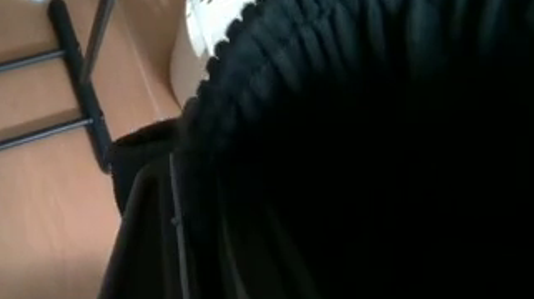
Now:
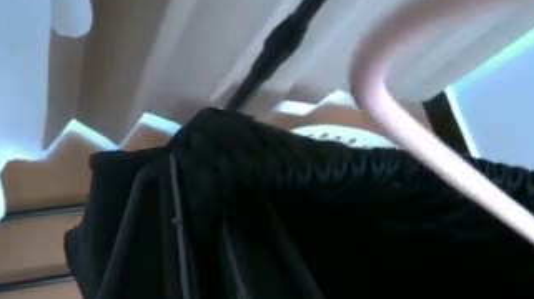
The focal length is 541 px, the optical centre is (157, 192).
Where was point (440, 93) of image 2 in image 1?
out of view
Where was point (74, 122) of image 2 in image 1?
out of view
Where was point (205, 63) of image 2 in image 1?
out of view
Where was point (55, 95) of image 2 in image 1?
out of view
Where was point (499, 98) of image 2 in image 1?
out of view
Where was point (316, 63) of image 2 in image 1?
out of view
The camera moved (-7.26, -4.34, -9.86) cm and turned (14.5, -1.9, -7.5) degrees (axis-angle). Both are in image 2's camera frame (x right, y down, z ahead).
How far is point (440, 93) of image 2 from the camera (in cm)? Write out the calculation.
Same point in image 1: out of view, so can't triangulate
Depth by eye ~ 146.2 cm
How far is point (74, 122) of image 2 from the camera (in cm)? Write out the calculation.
Same point in image 1: out of view, so can't triangulate
Depth by eye ~ 131.0 cm
